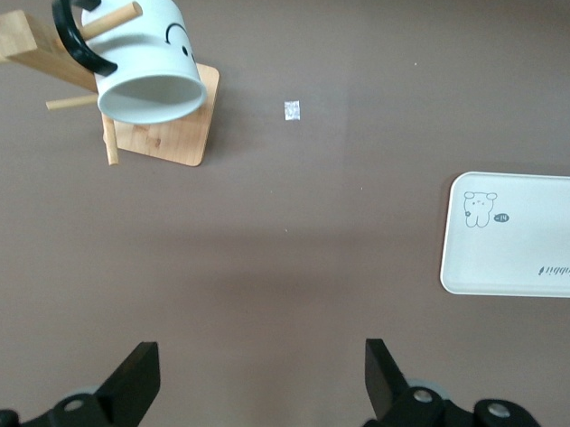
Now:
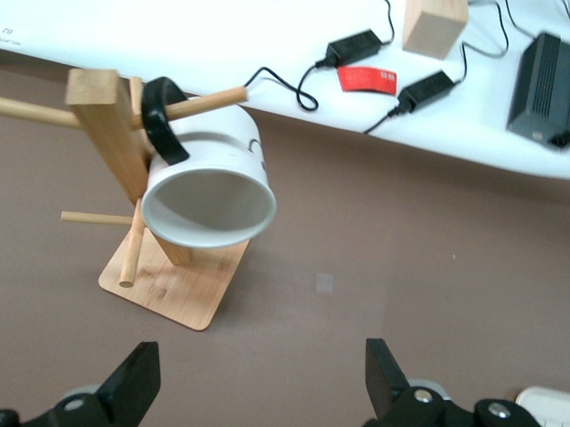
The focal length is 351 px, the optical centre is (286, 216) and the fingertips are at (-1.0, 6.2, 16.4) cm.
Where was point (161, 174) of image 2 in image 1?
[102, 85]
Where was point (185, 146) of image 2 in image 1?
[111, 57]
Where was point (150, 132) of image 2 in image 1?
[75, 55]
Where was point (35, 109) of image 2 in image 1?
out of view
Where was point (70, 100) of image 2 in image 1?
[4, 52]
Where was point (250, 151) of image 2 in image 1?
[168, 43]
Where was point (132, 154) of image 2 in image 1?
[72, 68]
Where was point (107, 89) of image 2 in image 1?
[26, 34]
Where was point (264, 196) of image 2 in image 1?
[192, 82]
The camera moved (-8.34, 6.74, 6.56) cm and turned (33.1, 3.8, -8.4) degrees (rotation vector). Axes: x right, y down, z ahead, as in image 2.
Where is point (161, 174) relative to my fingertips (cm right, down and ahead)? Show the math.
Match in image 1: (102, 85)
Lens distortion: small
Without the rotation = (102, 85) rotated by (-33.1, -3.8, 8.4) degrees = (89, 266)
Parallax in y = 266 − 174 = 92 px
Pixels from centre = 266 − 216 = 50 px
Depth = (focal length × move down − pixels from centre × move ahead) ÷ parallax = (351 × 6.74 − 50 × 6.56) ÷ 92 = (2365.74 − 328) ÷ 92 = 2037.74 ÷ 92 = 22.1 cm
Right of the camera = (x − centre x) × depth ÷ focal length = (161 − 286) × 22.1 ÷ 351 = -7.9 cm
Down from the camera = (y − centre y) × depth ÷ focal length = (174 − 216) × 22.1 ÷ 351 = -2.6 cm
Offset = (right, down, depth) − fingertips = (-7.9, -2.6, 22.1) − (-1.0, 6.2, 16.4) = (-6.9, -8.8, 5.7) cm
Between the fingers? no
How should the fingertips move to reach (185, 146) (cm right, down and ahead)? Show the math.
Match in image 1: (111, 57)
Lens distortion: small
Without the rotation = (111, 57) rotated by (-33.1, -3.8, 8.4) degrees = (109, 244)
Parallax in y = 244 − 146 = 98 px
Pixels from centre = 244 − 216 = 28 px
Depth = (focal length × move down − pixels from centre × move ahead) ÷ parallax = (351 × 6.74 − 28 × 6.56) ÷ 98 = (2365.74 − 183.68) ÷ 98 = 2182.06 ÷ 98 = 22.3 cm
Right of the camera = (x − centre x) × depth ÷ focal length = (185 − 286) × 22.3 ÷ 351 = -6.4 cm
Down from the camera = (y − centre y) × depth ÷ focal length = (146 − 216) × 22.3 ÷ 351 = -4.4 cm
Offset = (right, down, depth) − fingertips = (-6.4, -4.4, 22.3) − (-1.0, 6.2, 16.4) = (-5.4, -10.6, 5.9) cm
Between the fingers? no
